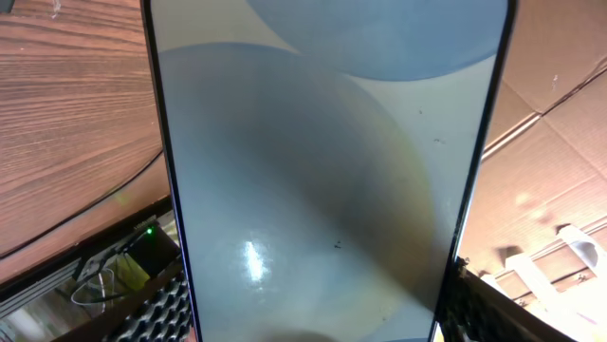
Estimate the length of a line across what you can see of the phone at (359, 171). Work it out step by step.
True size: about 7.4 cm
Opposite edges: (170, 171), (475, 171)
Apparent size = 475 - 170 = 305 px
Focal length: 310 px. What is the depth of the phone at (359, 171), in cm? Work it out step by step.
Depth = focal length * true size / apparent size = 310 * 7.4 / 305 = 7.5 cm
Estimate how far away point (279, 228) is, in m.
0.081
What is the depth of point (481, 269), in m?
0.896
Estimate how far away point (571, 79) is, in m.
0.679
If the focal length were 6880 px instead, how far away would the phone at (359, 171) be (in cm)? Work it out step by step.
Depth = focal length * true size / apparent size = 6880 * 7.4 / 305 = 166.9 cm
